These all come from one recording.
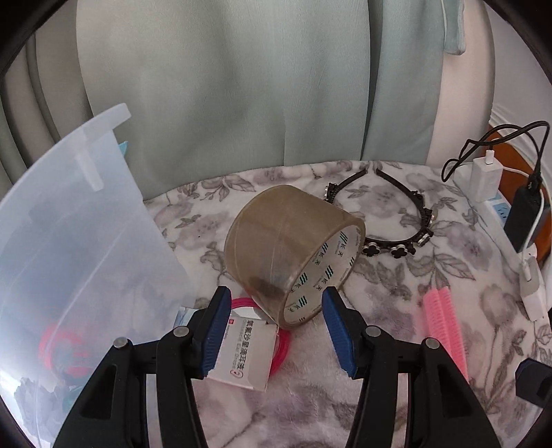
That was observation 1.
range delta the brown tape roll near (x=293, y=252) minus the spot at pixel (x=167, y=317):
-4 centimeters
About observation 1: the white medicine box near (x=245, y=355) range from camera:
11 centimeters
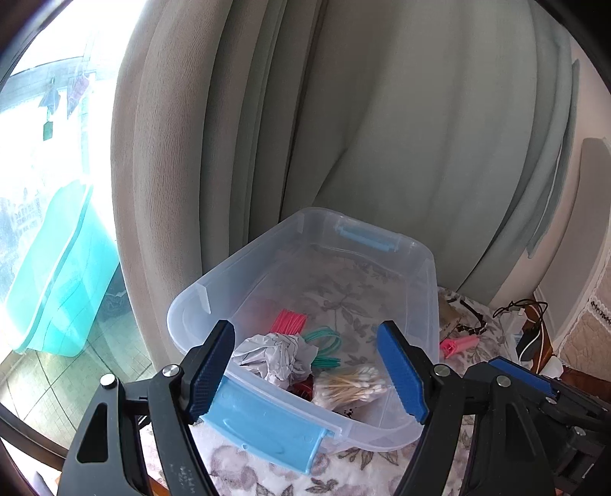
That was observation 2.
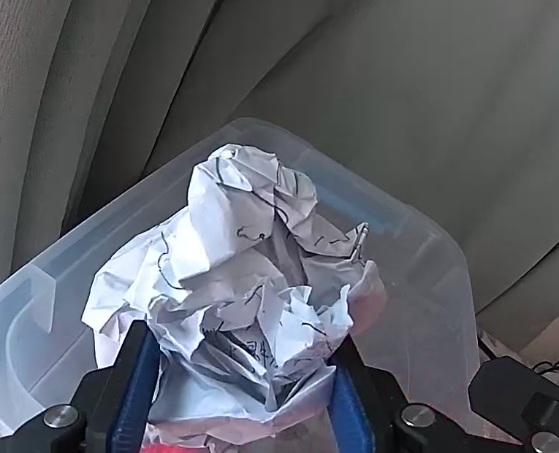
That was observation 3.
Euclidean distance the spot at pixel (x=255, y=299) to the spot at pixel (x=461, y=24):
38 centimeters
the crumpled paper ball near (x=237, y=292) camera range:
10 centimeters
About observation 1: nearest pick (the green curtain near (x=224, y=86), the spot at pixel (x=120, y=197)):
The spot at pixel (x=120, y=197)
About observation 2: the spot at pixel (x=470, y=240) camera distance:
38 centimeters
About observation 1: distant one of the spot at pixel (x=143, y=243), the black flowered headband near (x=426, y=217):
The black flowered headband near (x=426, y=217)
